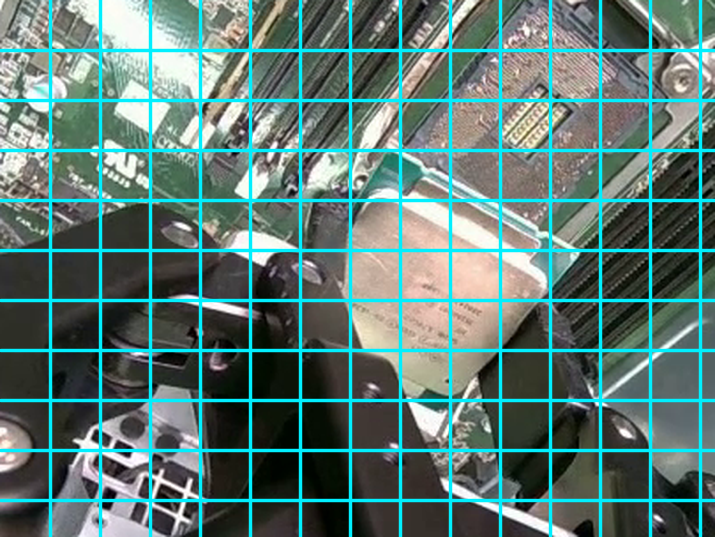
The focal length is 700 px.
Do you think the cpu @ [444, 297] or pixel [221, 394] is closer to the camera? For the cpu @ [444, 297] versus pixel [221, 394], closer to the camera is pixel [221, 394].
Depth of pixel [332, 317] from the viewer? Seen from the camera, pixel [332, 317] lies at a depth of 10.9 cm.
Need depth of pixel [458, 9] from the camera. The image puts pixel [458, 9] at a depth of 19.4 cm.
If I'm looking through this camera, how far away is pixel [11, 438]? The camera is separated from pixel [11, 438] by 6.5 cm.
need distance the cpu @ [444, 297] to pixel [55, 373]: Taking depth into account, the cpu @ [444, 297] and pixel [55, 373] are 8.2 cm apart.
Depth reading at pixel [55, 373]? The distance between the lens and pixel [55, 373] is 8.6 cm.
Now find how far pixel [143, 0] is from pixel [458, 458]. distance from pixel [458, 458] to pixel [143, 0] is roughly 20.2 cm
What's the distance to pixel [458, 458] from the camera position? Seen from the camera, pixel [458, 458] lies at a depth of 28.5 cm.
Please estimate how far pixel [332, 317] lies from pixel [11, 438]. The real-world distance between pixel [332, 317] and pixel [11, 438] is approximately 5.3 cm.
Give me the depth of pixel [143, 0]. Pixel [143, 0] is at a depth of 19.9 cm.
